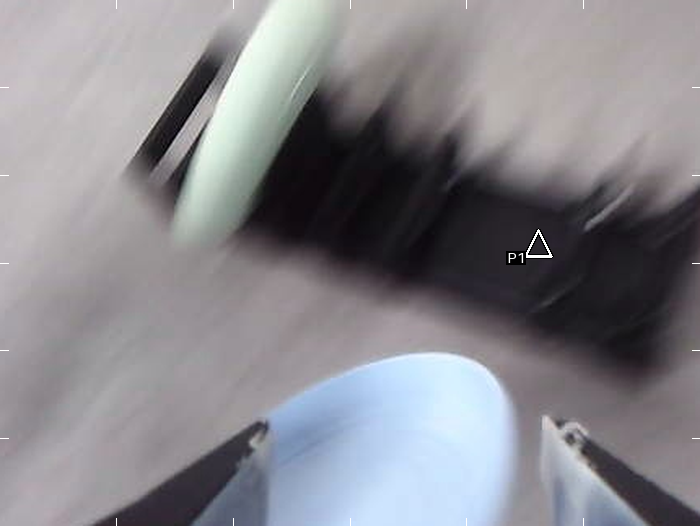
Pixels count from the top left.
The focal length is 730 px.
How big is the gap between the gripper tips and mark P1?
roughly 40.5 centimetres
